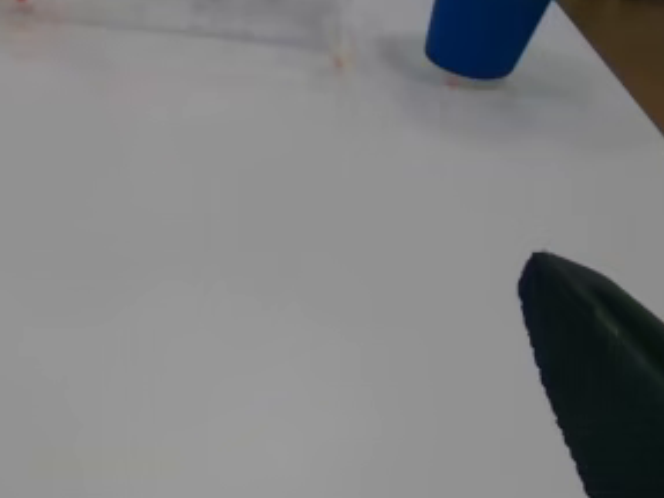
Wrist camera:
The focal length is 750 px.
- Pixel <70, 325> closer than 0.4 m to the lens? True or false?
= true
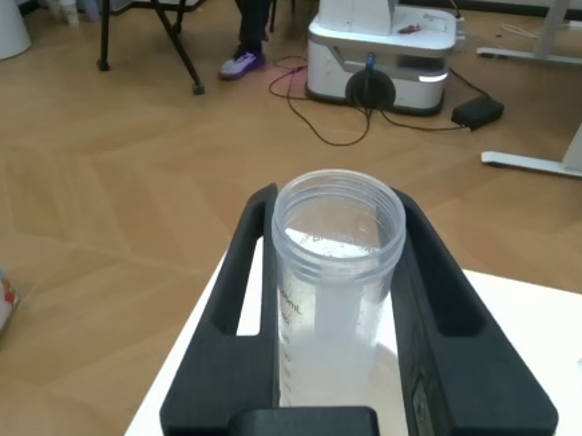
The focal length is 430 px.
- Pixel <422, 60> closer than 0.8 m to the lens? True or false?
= false
